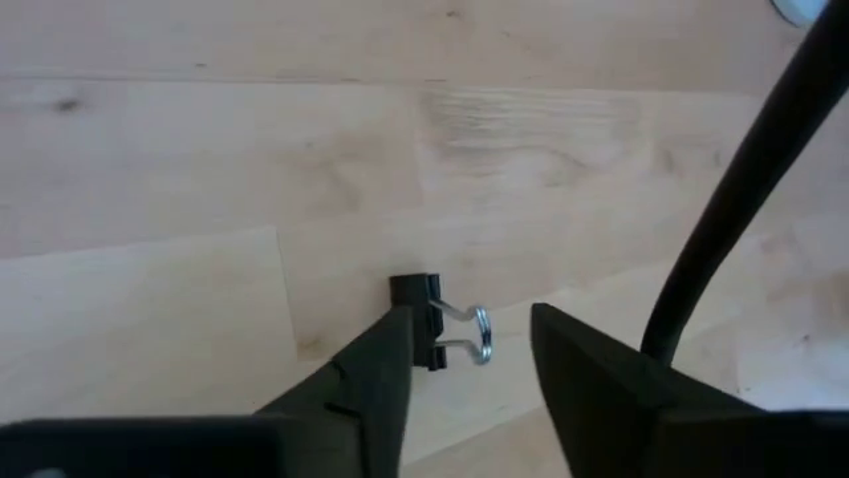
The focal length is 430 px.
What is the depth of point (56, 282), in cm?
11.1
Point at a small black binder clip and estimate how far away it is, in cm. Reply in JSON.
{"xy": [417, 294], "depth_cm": 14.9}
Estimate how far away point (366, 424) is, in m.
0.06
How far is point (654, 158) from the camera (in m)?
0.23
